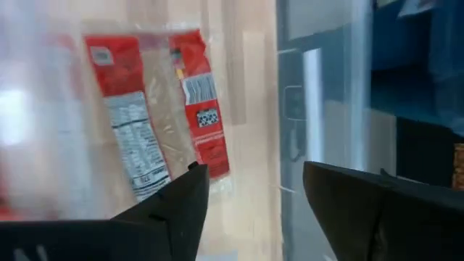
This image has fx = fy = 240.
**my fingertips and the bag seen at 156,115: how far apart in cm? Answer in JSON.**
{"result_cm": 16.2}

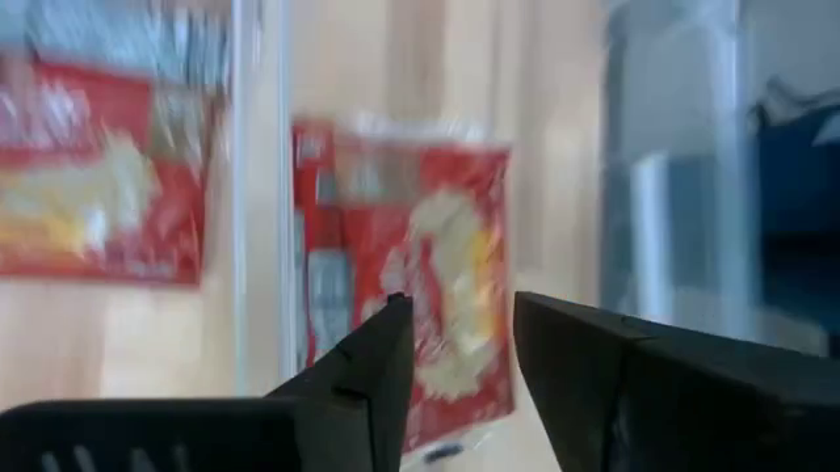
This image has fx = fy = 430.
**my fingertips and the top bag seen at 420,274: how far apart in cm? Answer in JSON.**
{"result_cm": 17.3}

